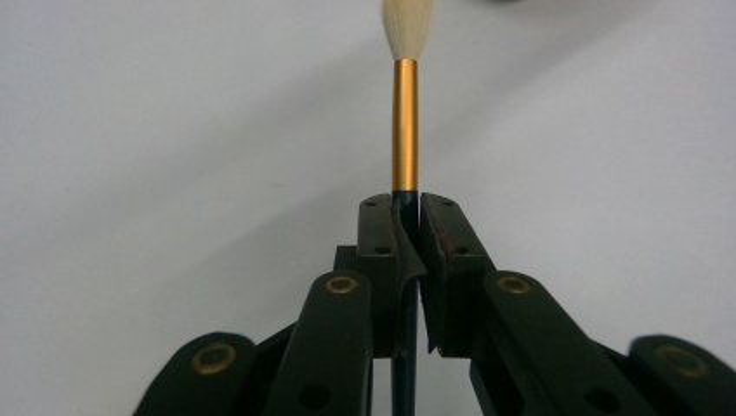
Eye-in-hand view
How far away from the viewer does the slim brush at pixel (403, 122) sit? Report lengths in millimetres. Depth: 88 millimetres.
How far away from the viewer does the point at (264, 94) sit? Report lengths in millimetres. Depth: 162 millimetres.
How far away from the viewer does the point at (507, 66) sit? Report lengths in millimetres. Depth: 164 millimetres.
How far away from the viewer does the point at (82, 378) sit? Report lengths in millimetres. Depth: 142 millimetres.
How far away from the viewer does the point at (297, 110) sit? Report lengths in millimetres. Depth: 161 millimetres.
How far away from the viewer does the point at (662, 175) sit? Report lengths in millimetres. Depth: 157 millimetres.
